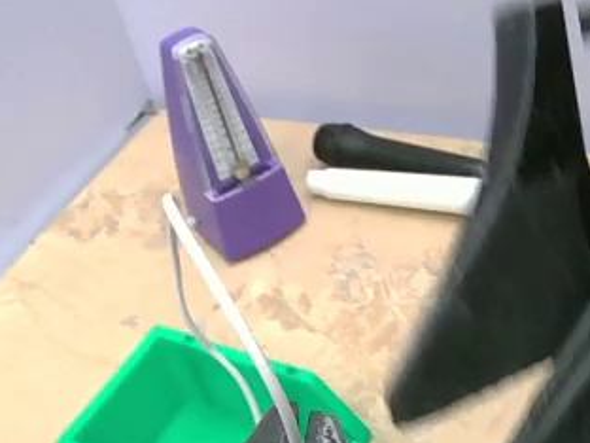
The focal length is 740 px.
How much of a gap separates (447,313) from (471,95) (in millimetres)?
652

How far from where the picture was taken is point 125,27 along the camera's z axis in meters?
0.967

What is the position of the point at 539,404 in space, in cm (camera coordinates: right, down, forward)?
(4.9, 3.7, 14.3)

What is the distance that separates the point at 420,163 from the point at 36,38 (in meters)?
0.441

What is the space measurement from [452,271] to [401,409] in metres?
0.040

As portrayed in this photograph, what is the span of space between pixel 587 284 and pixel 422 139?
63.9 centimetres

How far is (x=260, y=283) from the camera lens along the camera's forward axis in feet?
2.288

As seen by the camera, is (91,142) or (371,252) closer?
(371,252)

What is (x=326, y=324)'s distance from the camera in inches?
25.25

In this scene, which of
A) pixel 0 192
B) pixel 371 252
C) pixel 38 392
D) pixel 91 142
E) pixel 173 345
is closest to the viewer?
pixel 173 345

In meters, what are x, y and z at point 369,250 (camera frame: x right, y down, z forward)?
(0.072, 0.029, 0.704)

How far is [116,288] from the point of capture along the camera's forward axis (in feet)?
2.401

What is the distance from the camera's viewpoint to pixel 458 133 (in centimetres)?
84.3

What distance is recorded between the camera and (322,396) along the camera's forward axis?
498 mm

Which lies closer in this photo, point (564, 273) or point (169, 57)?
point (564, 273)

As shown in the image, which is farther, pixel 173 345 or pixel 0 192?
pixel 0 192

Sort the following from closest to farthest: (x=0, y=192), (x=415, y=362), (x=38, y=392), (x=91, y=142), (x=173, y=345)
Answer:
(x=415, y=362), (x=173, y=345), (x=38, y=392), (x=0, y=192), (x=91, y=142)

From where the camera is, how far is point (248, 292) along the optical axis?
691 millimetres

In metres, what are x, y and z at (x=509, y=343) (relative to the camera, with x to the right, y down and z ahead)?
(0.060, 0.034, 0.199)

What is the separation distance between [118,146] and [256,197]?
1.028ft

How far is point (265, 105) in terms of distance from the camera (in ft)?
3.112

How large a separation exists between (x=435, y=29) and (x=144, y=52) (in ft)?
1.300

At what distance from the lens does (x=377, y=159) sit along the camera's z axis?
767mm
